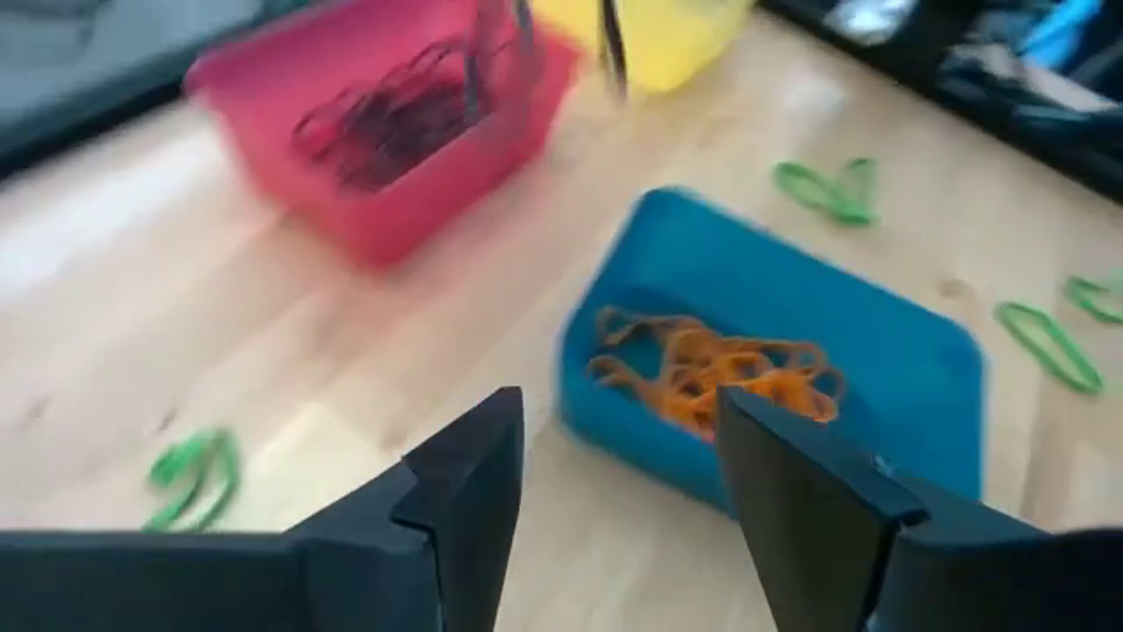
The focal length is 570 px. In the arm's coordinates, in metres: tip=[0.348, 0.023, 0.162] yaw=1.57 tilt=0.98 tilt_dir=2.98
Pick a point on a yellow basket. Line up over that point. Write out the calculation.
Yellow basket: pixel (679, 32)
Spot straight below the gripper: (504, 585)
Offset right in the image: about 0.095 m
Offset up in the image: about 0.355 m
Image right, in the arm's axes = (cos(yaw), sin(yaw)) = (cos(1.57), sin(1.57)) = (0.001, 1.000)
Image up, in the arm's axes = (-sin(yaw), cos(yaw)) = (-1.000, 0.001)
Move = offset right * image right + offset up * image up = 0.095 * (0.001, 1.000) + 0.355 * (-1.000, 0.001) = (-0.355, 0.095) m
New position = tip + move = (0.348, 0.023) + (-0.355, 0.095) = (-0.007, 0.118) m
Distance to move = sqrt((-0.355)^2 + 0.095^2) = 0.367 m
Lined up before the move (within 0.02 m)? 0.367 >= 0.02, so no
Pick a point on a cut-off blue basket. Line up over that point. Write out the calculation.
Cut-off blue basket: pixel (695, 264)
Spot straight below the gripper: (504, 585)
Offset right in the image: about 0.092 m
Offset up in the image: about 0.161 m
Image right, in the arm's axes = (cos(yaw), sin(yaw)) = (cos(1.57), sin(1.57)) = (0.001, 1.000)
Image up, in the arm's axes = (-sin(yaw), cos(yaw)) = (-1.000, 0.001)
Move = offset right * image right + offset up * image up = 0.092 * (0.001, 1.000) + 0.161 * (-1.000, 0.001) = (-0.161, 0.092) m
New position = tip + move = (0.348, 0.023) + (-0.161, 0.092) = (0.187, 0.115) m
Distance to move = sqrt((-0.161)^2 + 0.092^2) = 0.185 m
Lined up before the move (within 0.02 m)? 0.185 >= 0.02, so no
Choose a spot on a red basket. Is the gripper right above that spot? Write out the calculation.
Red basket: pixel (271, 78)
Spot straight below the gripper: (504, 585)
Offset right in the image: about -0.152 m
Offset up in the image: about 0.244 m
Image right, in the arm's axes = (cos(yaw), sin(yaw)) = (cos(1.57), sin(1.57)) = (0.001, 1.000)
Image up, in the arm's axes = (-sin(yaw), cos(yaw)) = (-1.000, 0.001)
Move = offset right * image right + offset up * image up = -0.152 * (0.001, 1.000) + 0.244 * (-1.000, 0.001) = (-0.244, -0.152) m
New position = tip + move = (0.348, 0.023) + (-0.244, -0.152) = (0.104, -0.129) m
Distance to move = sqrt((-0.244)^2 + (-0.152)^2) = 0.287 m
Lined up (within 0.02 m)? 0.287 >= 0.02, so no
